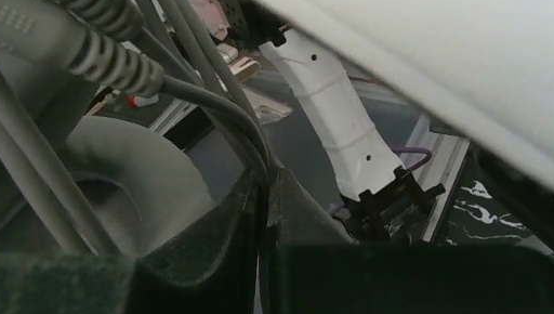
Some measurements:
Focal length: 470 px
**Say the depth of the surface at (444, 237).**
The distance between the lens and the surface at (444, 237) is 61.0 cm.

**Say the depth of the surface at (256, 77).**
The distance between the lens and the surface at (256, 77) is 95.6 cm.

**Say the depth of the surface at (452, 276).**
The distance between the lens and the surface at (452, 276) is 3.3 cm.

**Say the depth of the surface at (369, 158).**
The distance between the lens and the surface at (369, 158) is 50.1 cm.

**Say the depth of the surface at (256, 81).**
The distance between the lens and the surface at (256, 81) is 94.8 cm.

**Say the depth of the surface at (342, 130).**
The distance between the lens and the surface at (342, 130) is 48.7 cm.

